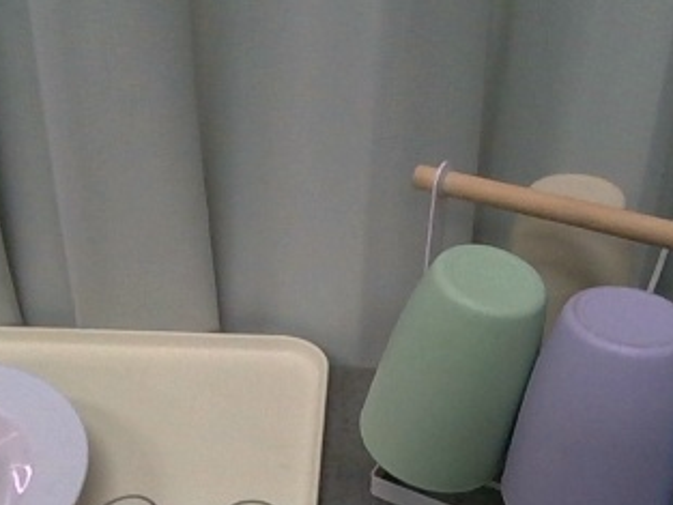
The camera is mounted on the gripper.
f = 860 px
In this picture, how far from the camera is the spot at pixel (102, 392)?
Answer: Roughly 57.3 cm from the viewpoint.
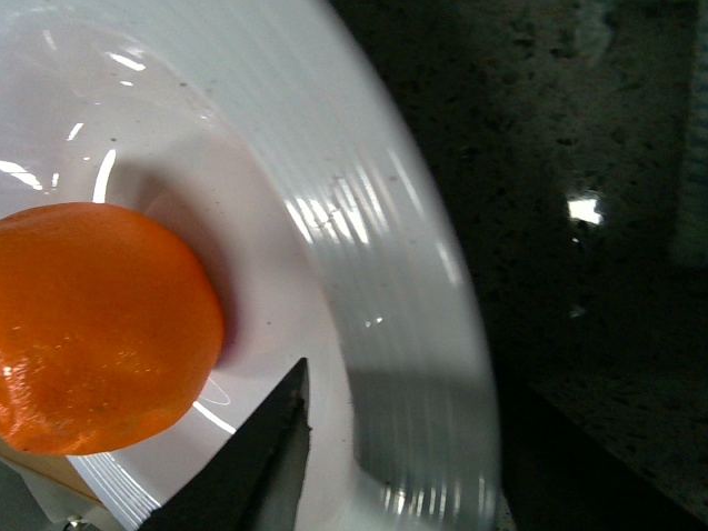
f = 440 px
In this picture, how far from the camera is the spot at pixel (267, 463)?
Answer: Roughly 6.7 cm from the viewpoint.
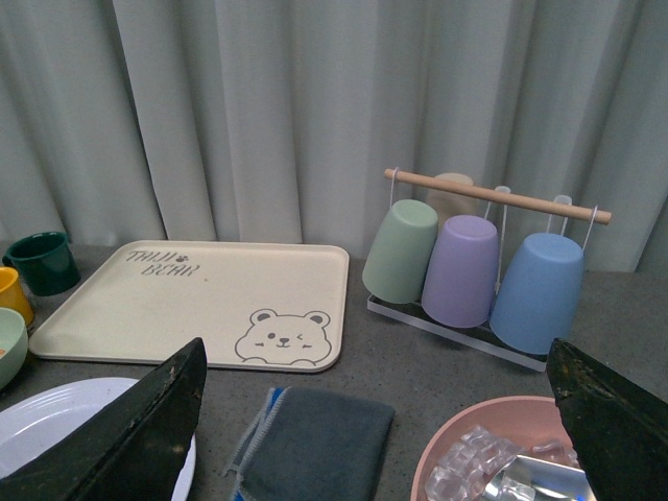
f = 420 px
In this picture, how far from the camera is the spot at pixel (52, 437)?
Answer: Roughly 40.2 cm from the viewpoint.
